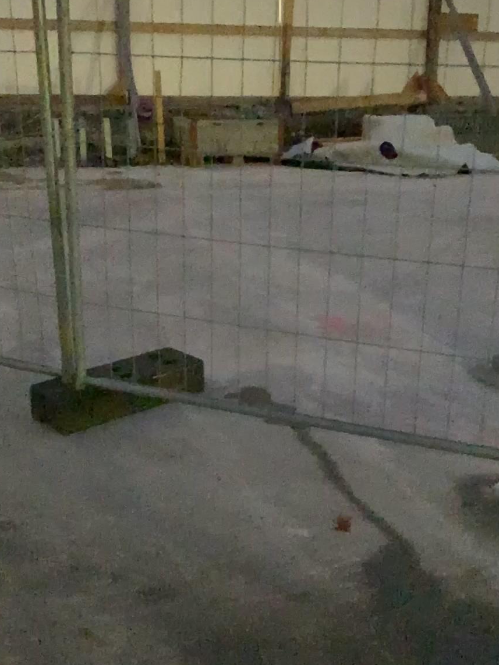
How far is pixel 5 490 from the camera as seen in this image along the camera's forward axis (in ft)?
9.77

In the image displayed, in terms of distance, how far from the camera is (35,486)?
3011mm

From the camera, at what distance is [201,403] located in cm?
362

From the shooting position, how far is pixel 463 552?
2665 mm

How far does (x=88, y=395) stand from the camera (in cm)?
358

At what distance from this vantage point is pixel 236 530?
9.09 feet

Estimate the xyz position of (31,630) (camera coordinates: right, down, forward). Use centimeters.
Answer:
(-54, 74, 230)

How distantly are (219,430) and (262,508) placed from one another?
0.60m

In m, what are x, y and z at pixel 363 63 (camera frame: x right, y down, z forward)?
(0.34, -0.80, 2.77)

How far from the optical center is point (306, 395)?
3.36 metres

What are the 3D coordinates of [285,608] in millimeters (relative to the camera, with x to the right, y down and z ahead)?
(92, 722, 2398)

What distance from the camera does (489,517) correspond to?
2859 millimetres

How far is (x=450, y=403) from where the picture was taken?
3502 mm
